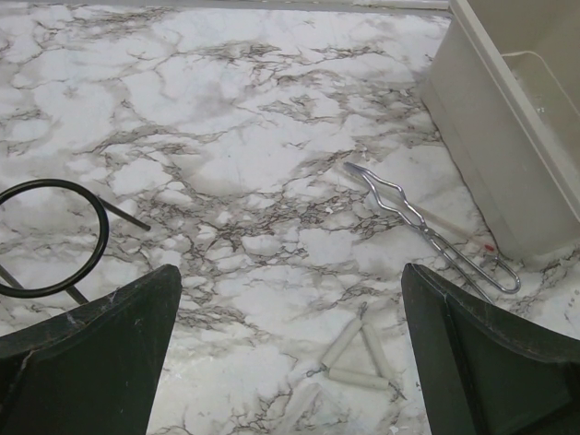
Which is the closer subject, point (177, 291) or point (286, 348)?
point (177, 291)

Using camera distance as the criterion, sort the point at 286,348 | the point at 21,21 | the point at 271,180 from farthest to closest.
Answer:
the point at 21,21 > the point at 271,180 > the point at 286,348

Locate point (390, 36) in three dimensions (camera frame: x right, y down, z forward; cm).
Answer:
(14.2, -25.5, 55.5)

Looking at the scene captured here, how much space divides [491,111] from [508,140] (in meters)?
0.036

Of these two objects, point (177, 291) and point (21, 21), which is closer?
point (177, 291)

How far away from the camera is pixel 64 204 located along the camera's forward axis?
40.3 centimetres

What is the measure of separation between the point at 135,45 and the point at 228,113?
0.147 metres

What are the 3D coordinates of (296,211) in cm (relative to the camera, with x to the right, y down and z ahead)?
(0.7, -0.6, 42.9)

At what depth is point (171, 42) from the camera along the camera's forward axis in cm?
50.2

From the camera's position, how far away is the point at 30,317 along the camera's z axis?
35.9 centimetres

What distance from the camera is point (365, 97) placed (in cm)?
50.5

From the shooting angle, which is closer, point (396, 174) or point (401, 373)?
point (401, 373)

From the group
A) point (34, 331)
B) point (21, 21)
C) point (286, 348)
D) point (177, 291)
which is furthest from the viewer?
point (21, 21)

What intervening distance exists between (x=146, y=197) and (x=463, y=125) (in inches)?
13.78

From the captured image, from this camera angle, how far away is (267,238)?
41.3cm

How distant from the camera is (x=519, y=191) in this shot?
0.372m

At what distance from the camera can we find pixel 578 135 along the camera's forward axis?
484mm

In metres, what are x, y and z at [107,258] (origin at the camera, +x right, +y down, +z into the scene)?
(-0.173, 0.039, 0.387)

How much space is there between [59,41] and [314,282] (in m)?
0.410

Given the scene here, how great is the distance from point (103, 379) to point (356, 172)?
1.266ft

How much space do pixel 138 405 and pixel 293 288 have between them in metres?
0.287

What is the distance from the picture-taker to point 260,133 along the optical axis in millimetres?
464

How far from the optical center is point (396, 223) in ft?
1.434
